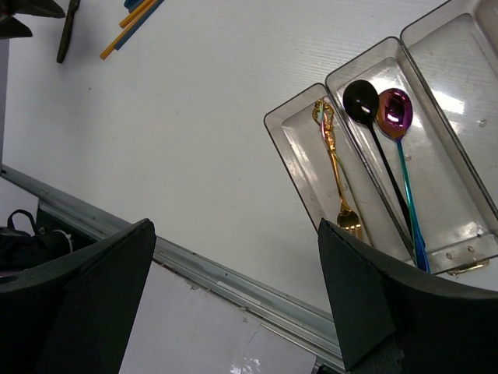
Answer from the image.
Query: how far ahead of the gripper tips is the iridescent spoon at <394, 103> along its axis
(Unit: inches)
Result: 8.1 inches
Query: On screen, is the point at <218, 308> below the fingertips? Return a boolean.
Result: true
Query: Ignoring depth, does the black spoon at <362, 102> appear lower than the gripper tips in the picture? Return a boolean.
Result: false
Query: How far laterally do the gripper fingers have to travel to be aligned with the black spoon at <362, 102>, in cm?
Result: 13.6 centimetres to the right
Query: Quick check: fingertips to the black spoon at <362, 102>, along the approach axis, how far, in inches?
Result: 8.8 inches
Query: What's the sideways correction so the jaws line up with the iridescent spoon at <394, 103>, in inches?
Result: 6.5 inches to the right
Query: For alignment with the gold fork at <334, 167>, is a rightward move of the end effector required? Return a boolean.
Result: true
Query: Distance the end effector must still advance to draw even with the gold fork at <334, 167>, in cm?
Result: 18.3 centimetres
